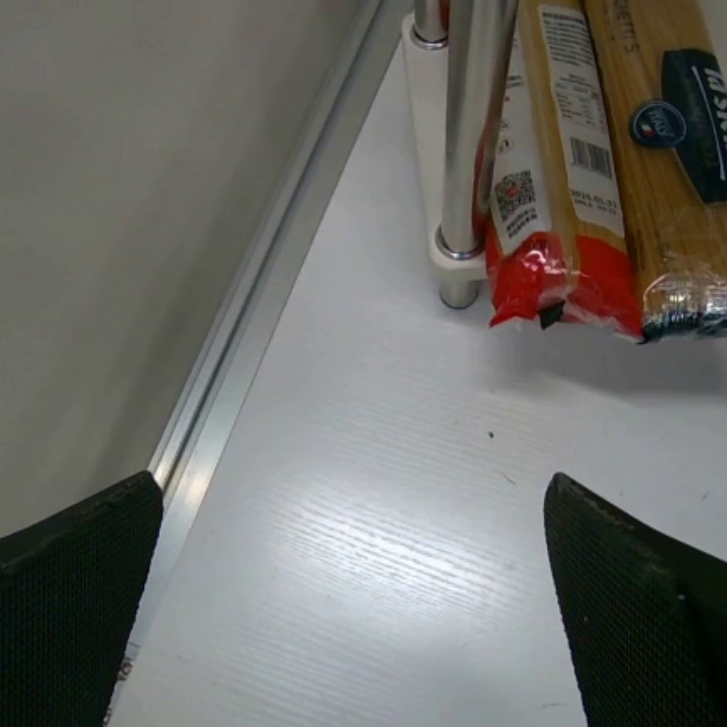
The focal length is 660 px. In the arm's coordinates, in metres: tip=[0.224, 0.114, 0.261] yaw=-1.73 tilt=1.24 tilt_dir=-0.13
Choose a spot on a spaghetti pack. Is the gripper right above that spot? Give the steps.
Spaghetti pack: at (685, 151)
Going straight down, the gripper lands at: (393, 586)
Error right in the image ≈ 0.157 m
Error up in the image ≈ 0.212 m
Image right, in the arm's axes = (cos(yaw), sin(yaw)) = (cos(-1.73), sin(-1.73)) = (-0.159, -0.987)
Image up, in the arm's axes = (-sin(yaw), cos(yaw)) = (0.987, -0.159)
Move = error right * image right + error up * image up = 0.157 * (-0.159, -0.987) + 0.212 * (0.987, -0.159) = (0.184, -0.189) m
Goal = tip + move = (0.224, 0.114) + (0.184, -0.189) = (0.408, -0.075) m
Length of the move = sqrt(0.184^2 + (-0.189)^2) = 0.264 m
Lined up (within 0.02 m)? 0.264 >= 0.02, so no
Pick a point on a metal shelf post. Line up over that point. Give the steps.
Metal shelf post: at (467, 151)
Going straight down, the gripper lands at: (393, 586)
Error right in the image ≈ 0.039 m
Error up in the image ≈ 0.174 m
Image right, in the arm's axes = (cos(yaw), sin(yaw)) = (cos(-1.73), sin(-1.73)) = (-0.159, -0.987)
Image up, in the arm's axes = (-sin(yaw), cos(yaw)) = (0.987, -0.159)
Move = error right * image right + error up * image up = 0.039 * (-0.159, -0.987) + 0.174 * (0.987, -0.159) = (0.166, -0.066) m
Goal = tip + move = (0.224, 0.114) + (0.166, -0.066) = (0.390, 0.048) m
Length of the move = sqrt(0.166^2 + (-0.066)^2) = 0.179 m
Already lined up (within 0.02 m)? 0.179 >= 0.02, so no
